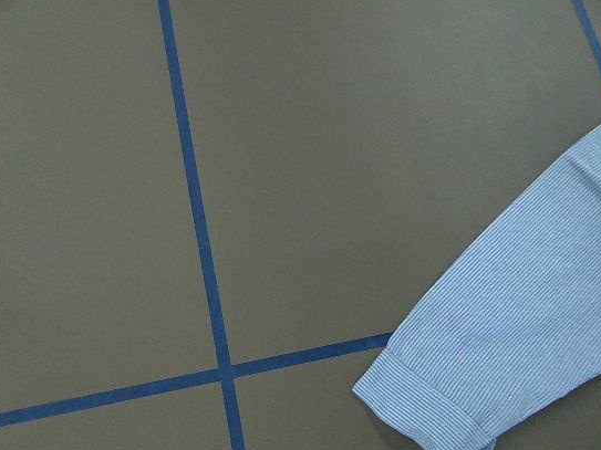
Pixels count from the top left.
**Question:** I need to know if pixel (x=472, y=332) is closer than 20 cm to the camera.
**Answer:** no

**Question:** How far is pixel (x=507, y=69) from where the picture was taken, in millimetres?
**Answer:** 492 mm

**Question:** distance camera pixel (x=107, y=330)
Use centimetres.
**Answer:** 40.3 cm

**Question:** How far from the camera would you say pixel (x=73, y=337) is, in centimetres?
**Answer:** 39.9 cm

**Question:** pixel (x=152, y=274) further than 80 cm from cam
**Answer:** no

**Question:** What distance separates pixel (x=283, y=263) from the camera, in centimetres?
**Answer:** 42.6 cm

